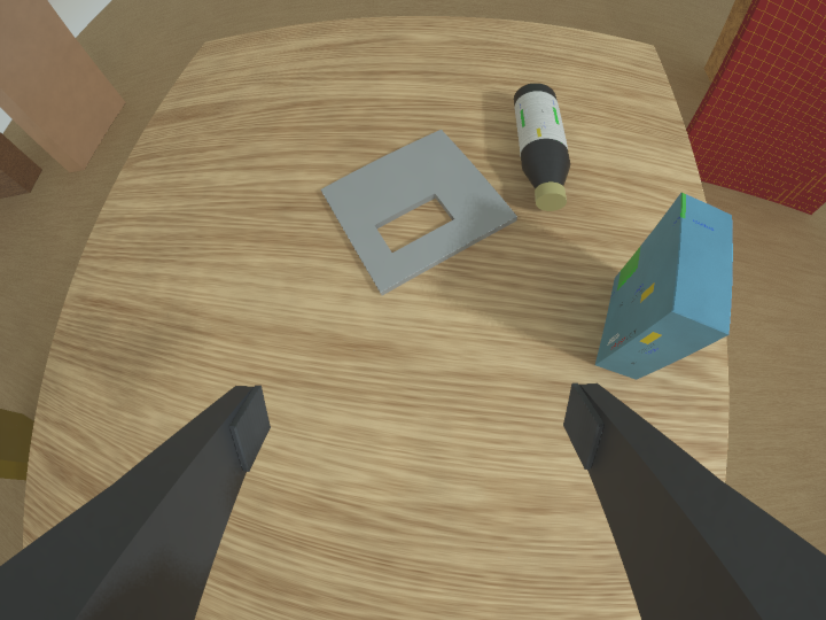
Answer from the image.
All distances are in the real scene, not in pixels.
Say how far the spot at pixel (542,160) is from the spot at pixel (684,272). 19.7 cm
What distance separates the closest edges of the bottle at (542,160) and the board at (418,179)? 2.1 cm
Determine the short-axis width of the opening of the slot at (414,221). 3.7 cm
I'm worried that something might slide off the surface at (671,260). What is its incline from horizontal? 90°
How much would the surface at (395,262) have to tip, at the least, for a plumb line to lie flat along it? 90°
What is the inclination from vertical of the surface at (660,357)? 0°
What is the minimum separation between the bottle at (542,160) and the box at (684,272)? 8.0 cm
